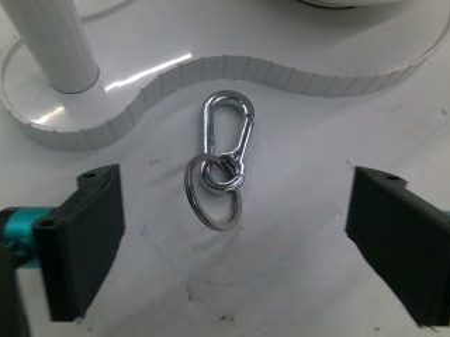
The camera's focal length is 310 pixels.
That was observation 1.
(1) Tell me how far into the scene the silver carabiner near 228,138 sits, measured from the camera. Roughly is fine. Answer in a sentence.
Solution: The camera is separated from the silver carabiner near 228,138 by 14 centimeters.
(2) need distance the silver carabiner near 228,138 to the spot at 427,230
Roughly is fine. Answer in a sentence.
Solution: The real-world distance between the silver carabiner near 228,138 and the spot at 427,230 is approximately 8 centimeters.
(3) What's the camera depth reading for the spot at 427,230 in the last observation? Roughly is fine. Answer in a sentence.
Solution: From where the picture was taken, the spot at 427,230 in the last observation is about 7 centimeters away.
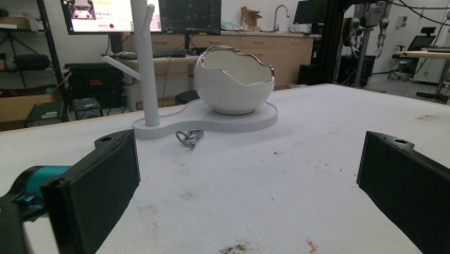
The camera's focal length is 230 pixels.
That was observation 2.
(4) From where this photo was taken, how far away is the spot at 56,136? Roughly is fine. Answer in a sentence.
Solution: Looking through the camera, the spot at 56,136 is about 32 centimeters away.
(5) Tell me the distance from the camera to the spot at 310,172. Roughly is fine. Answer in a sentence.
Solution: Along the camera's viewing axis, the spot at 310,172 is 24 centimeters out.
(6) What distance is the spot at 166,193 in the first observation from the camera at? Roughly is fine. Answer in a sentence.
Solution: The spot at 166,193 in the first observation has a depth from the camera of 12 centimeters.
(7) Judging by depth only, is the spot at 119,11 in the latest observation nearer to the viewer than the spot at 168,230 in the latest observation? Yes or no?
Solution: no
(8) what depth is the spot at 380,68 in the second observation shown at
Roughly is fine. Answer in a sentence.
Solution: Judging by eye, the spot at 380,68 in the second observation shown is 440 centimeters from the camera.
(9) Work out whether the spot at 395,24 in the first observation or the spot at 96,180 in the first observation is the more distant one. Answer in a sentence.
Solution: When the spot at 395,24 in the first observation and the spot at 96,180 in the first observation are compared by camera distance, the farther is the spot at 395,24 in the first observation.
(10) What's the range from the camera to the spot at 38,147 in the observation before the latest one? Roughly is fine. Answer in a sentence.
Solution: The spot at 38,147 in the observation before the latest one sits 12 centimeters from the camera.
